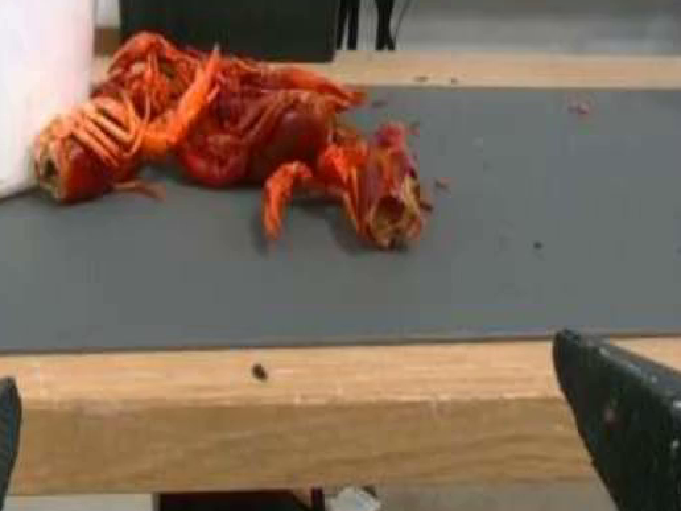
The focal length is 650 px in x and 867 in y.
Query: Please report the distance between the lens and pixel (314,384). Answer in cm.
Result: Maybe 16.9 centimeters.
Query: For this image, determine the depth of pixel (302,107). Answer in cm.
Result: 28.6 centimeters, roughly.
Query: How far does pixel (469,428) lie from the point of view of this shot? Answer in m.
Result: Looks like 0.175 meters.
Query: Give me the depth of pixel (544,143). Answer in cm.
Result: The depth is 42.0 centimeters.
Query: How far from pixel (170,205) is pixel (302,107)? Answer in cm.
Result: They're about 6.6 centimeters apart.
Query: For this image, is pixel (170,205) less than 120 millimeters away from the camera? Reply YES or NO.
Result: NO
